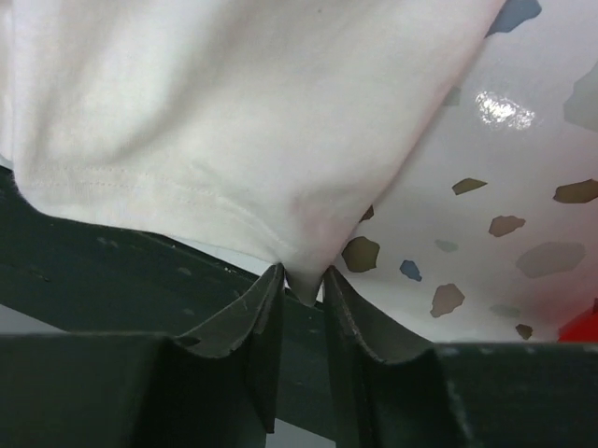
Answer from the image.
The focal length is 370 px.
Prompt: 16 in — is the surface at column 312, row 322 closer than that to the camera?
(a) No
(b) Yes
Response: b

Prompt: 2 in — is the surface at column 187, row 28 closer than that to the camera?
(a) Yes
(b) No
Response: b

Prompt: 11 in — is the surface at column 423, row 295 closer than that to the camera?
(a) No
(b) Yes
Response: b

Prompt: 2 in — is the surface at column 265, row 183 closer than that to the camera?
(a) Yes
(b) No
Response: b

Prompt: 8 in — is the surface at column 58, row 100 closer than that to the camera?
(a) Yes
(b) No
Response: a

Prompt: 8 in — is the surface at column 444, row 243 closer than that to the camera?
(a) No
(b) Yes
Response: b

